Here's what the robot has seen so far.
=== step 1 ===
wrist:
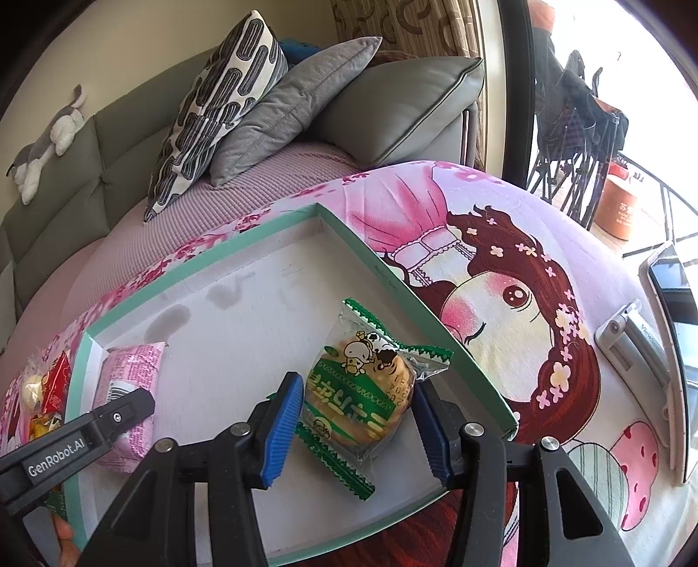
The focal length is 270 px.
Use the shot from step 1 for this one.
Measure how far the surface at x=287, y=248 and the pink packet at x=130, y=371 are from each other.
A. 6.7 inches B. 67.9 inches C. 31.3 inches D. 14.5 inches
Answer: A
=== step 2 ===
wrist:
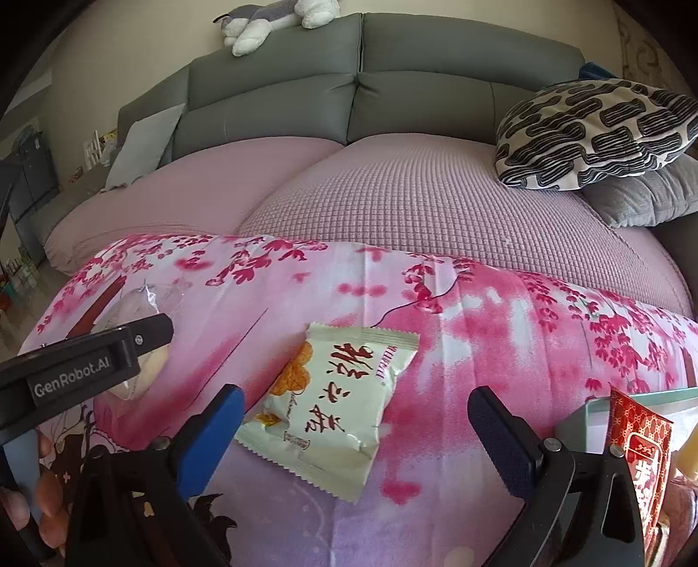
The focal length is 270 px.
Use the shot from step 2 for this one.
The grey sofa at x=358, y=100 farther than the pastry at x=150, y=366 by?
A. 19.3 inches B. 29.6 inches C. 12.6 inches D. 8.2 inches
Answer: A
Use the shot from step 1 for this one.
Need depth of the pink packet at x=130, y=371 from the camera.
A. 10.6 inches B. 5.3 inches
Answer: B
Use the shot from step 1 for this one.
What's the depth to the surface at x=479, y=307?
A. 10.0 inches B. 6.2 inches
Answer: B
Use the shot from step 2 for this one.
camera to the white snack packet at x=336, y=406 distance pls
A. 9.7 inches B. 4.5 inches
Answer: B
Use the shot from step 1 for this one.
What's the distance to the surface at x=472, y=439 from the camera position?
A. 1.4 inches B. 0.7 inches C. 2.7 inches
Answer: C
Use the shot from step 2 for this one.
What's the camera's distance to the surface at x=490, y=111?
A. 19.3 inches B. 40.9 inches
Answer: A
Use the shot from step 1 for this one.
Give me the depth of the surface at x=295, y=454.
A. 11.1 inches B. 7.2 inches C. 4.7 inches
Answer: C
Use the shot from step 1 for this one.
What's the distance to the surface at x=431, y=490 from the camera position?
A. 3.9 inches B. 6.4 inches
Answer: A
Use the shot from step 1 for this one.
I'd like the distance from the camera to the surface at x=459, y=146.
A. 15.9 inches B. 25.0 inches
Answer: A
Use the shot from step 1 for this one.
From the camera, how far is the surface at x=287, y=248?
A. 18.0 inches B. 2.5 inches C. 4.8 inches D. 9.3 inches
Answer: D
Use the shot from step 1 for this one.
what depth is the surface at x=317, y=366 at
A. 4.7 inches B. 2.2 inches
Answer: A
